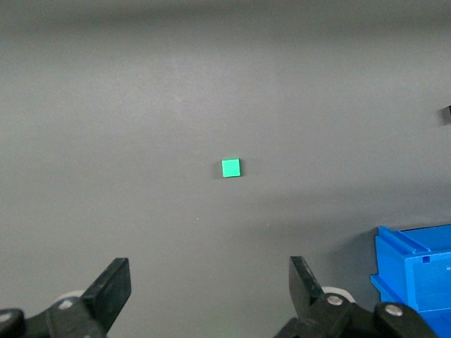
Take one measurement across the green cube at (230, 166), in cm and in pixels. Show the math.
Real size ≈ 3.8 cm
Opposite edges: (230, 158), (232, 176)
Size in pixels = √((232 - 230)² + (176 - 158)²) = 18 px
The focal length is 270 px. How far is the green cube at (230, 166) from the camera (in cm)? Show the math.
Depth = focal length × real size / size in pixels = 270 × 3.8 / 18 = 57.0 cm
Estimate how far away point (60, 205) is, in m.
0.625
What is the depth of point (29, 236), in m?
0.637
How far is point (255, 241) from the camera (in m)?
0.625
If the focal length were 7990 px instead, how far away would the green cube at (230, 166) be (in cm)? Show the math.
Depth = focal length × real size / size in pixels = 7990 × 3.8 / 18 = 1686.8 cm
